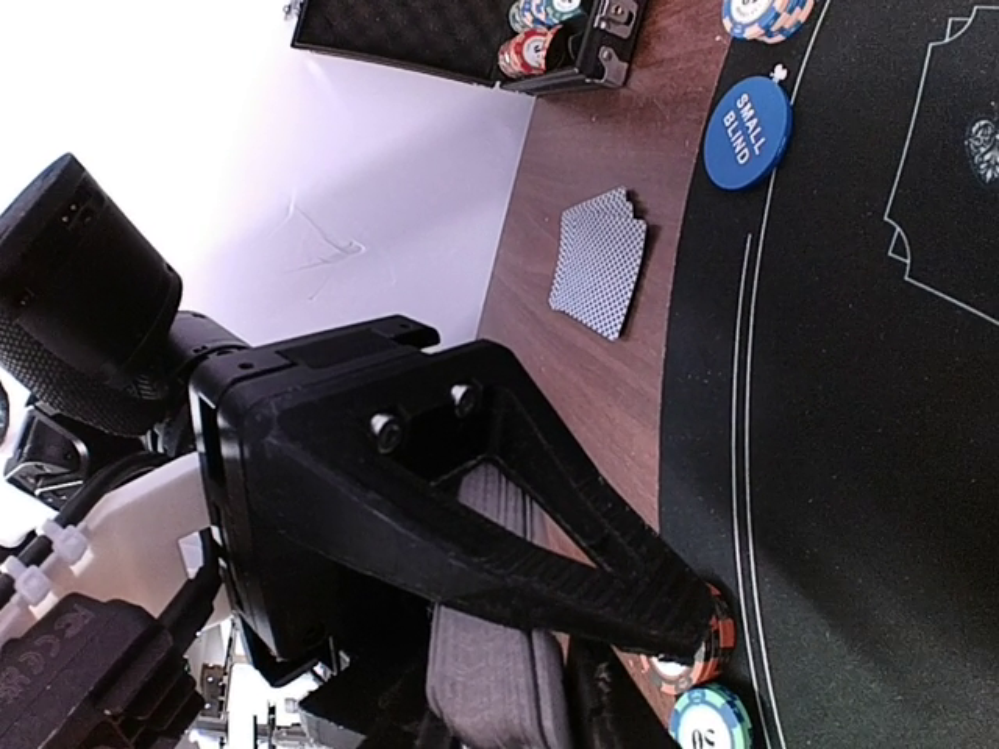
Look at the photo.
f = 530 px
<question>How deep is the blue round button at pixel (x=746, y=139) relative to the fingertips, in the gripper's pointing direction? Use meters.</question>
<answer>0.135 m.</answer>
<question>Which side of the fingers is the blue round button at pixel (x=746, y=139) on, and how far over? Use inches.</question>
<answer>Right: 3.5 in.</answer>
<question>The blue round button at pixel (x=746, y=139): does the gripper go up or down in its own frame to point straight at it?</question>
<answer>Up.</answer>
